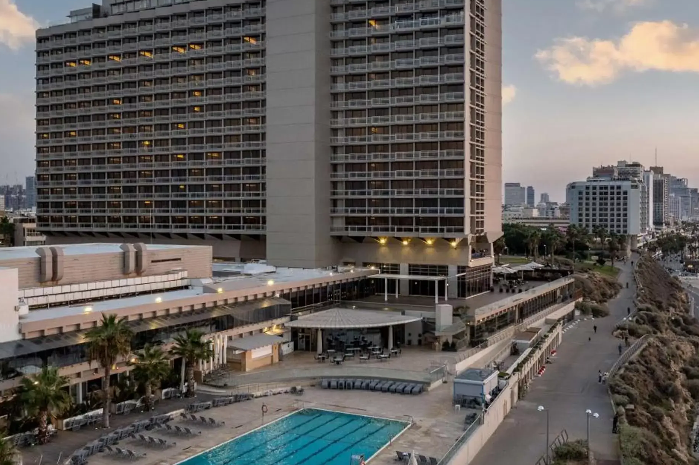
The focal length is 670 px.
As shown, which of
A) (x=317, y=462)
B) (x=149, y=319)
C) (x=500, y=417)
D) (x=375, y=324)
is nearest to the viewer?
(x=317, y=462)

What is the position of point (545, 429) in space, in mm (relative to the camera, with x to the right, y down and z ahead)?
(12769, 12868, 43652)

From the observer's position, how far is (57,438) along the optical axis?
41.1 meters

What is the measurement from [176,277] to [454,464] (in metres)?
36.2

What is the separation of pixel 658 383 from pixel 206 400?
4065cm

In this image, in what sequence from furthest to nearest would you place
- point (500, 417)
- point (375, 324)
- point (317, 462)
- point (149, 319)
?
point (375, 324), point (149, 319), point (500, 417), point (317, 462)

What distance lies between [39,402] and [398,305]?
44409mm

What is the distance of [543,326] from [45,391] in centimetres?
5690

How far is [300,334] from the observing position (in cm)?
6873

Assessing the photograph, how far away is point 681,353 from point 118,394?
6265 centimetres

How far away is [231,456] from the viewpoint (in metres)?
39.2

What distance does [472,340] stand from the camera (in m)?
69.8

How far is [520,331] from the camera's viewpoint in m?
74.7

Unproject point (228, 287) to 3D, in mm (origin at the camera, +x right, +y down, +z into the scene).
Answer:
(-11271, 5206, 63635)

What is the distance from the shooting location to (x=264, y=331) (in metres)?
65.0

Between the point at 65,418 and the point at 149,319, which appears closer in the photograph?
the point at 65,418

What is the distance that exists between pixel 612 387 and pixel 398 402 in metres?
17.3

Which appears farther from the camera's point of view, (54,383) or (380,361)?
(380,361)

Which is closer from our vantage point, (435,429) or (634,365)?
(435,429)

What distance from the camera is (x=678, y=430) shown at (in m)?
53.6

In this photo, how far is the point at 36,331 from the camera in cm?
4522

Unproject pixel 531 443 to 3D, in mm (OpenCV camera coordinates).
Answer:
(11208, 12954, 41139)

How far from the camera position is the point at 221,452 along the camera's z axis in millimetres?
39641
